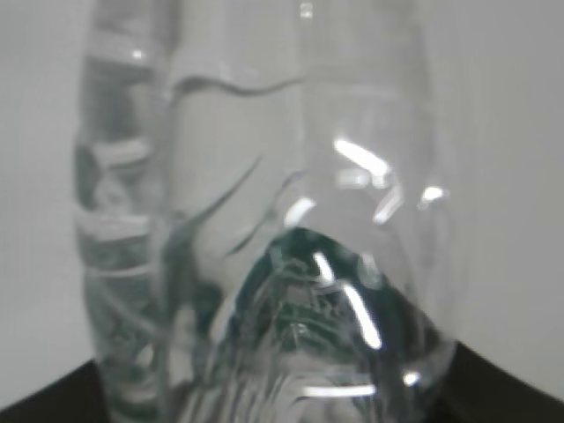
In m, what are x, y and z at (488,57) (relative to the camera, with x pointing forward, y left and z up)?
(0.348, -0.163, 0.110)

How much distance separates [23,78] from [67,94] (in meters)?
0.035

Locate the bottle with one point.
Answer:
[265, 176]

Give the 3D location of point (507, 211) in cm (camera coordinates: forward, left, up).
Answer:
(32.3, -16.5, -1.2)

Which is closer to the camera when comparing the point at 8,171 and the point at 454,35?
the point at 8,171

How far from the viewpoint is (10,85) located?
0.806 ft

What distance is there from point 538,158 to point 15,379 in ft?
1.275

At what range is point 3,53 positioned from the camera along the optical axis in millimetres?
238

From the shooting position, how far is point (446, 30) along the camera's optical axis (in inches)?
14.15

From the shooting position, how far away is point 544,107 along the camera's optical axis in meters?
0.332

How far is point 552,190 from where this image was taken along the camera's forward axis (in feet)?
1.049

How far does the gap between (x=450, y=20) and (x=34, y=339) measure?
391mm

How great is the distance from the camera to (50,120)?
0.276 metres

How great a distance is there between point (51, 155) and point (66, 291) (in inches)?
3.83

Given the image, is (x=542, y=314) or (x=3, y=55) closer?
(x=3, y=55)

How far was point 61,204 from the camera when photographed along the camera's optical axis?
0.961 feet

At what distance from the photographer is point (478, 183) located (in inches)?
13.10
